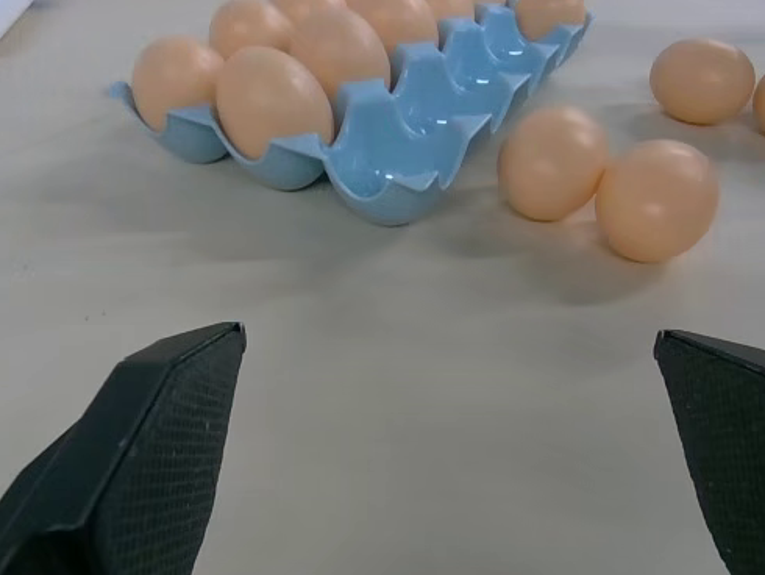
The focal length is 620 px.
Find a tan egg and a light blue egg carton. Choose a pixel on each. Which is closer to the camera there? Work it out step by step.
Tan egg: pixel (656, 196), depth ≈ 19.4 cm
Light blue egg carton: pixel (394, 158), depth ≈ 22.2 cm
Compare the depths: 19.4 < 22.2
Answer: tan egg
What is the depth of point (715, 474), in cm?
8.4
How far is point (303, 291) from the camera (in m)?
0.196
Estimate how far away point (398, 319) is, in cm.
18.6
